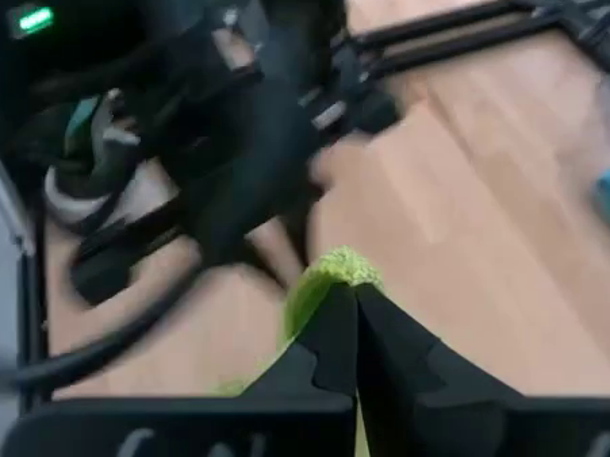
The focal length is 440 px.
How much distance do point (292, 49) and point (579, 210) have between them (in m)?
0.368

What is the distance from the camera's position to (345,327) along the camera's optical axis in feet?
0.263

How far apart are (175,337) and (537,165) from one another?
0.431m

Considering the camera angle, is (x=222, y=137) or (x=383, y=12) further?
(x=383, y=12)

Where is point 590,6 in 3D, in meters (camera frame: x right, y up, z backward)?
(0.400, 0.312, -0.601)

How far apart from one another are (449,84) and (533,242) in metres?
0.242

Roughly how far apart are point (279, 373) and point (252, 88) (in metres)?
0.139

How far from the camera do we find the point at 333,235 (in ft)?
1.512

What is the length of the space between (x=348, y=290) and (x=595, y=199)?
1.568 ft

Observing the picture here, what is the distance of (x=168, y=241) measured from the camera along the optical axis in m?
0.224

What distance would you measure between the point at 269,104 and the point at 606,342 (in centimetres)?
39.2

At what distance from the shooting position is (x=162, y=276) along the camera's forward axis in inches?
17.64

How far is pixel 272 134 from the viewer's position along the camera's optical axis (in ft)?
0.535

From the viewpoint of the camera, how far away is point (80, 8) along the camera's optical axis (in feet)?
0.469

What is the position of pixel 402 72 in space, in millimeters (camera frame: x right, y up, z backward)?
(130, 208, -584)

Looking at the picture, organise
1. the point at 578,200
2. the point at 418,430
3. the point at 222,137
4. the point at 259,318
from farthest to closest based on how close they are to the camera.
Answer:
the point at 578,200 > the point at 259,318 > the point at 222,137 > the point at 418,430

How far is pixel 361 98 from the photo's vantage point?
0.221m

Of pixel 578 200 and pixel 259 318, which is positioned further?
pixel 578 200

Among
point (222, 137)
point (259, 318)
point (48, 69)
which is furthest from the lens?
point (259, 318)

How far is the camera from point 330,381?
6.1 centimetres

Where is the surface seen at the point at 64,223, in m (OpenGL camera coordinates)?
(-0.263, 0.005, -0.488)

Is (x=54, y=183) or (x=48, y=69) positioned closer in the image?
(x=48, y=69)

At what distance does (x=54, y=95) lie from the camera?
5.84 inches
